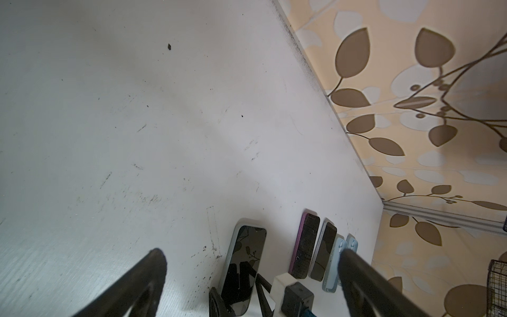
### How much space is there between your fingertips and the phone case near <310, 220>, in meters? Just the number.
0.39

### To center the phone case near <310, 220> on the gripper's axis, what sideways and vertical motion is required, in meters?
right by 0.15, then down by 0.24

